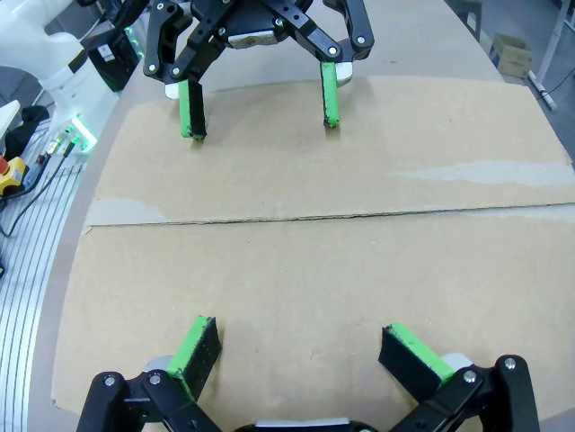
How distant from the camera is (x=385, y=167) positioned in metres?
0.184

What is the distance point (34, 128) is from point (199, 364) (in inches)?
46.94

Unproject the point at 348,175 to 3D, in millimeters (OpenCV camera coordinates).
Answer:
(35, -28, 185)

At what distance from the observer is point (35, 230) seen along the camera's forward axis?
21.02 inches

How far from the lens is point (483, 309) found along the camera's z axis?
0.137m

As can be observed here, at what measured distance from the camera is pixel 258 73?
0.414 meters

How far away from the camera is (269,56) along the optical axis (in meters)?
0.434

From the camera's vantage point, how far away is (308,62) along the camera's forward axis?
413mm

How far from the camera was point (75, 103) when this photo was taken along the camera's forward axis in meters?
0.513

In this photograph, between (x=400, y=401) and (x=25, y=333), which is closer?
(x=400, y=401)

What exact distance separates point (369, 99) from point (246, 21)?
0.100 meters

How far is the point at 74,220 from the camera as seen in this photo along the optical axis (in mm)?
340

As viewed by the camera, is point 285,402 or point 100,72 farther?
point 100,72

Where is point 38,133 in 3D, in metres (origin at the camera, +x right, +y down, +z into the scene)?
(-0.708, -0.252, 0.706)

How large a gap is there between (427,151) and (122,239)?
0.197 meters

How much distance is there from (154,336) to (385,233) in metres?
0.133

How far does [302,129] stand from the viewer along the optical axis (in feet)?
0.684

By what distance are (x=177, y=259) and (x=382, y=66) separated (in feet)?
1.209

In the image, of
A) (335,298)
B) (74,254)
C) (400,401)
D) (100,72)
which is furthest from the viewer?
(100,72)

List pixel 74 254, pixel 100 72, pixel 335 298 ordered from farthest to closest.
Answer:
pixel 100 72
pixel 74 254
pixel 335 298

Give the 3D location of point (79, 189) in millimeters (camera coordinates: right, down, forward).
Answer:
(-272, -43, 363)

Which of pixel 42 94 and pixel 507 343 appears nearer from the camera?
pixel 507 343

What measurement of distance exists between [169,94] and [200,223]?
0.096m
